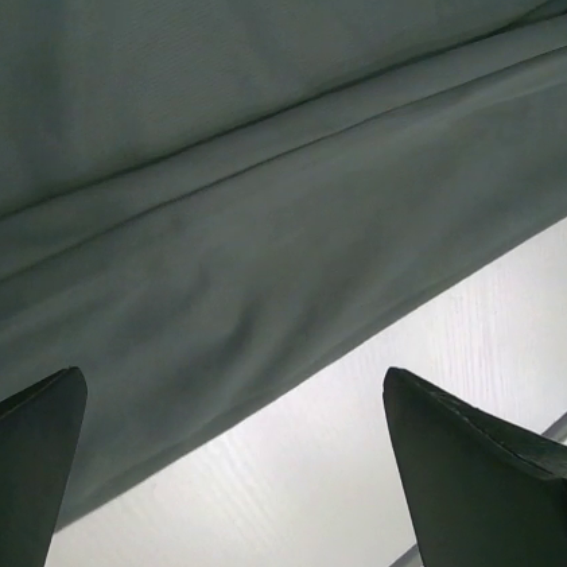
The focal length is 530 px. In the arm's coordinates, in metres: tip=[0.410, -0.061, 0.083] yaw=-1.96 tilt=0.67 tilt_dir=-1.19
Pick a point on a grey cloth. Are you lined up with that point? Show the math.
Grey cloth: at (202, 276)
Where the gripper would land if it went straight down: (147, 298)
Offset right in the image ≈ 0.024 m
Offset up in the image ≈ 0.005 m
Image right, in the arm's axes = (cos(yaw), sin(yaw)) = (cos(-1.96), sin(-1.96)) = (-0.379, -0.925)
Image up, in the arm's axes = (-sin(yaw), cos(yaw)) = (0.925, -0.379)
Move = offset right · image right + offset up · image up = 0.024 · (-0.379, -0.925) + 0.005 · (0.925, -0.379) = (-0.004, -0.024) m
New position = tip + move = (0.410, -0.061) + (-0.004, -0.024) = (0.406, -0.085) m
Length of the move = √((-0.004)² + (-0.024)²) = 0.024 m
Lined up (within 0.02 m)? 0.024 ≥ 0.02, so no
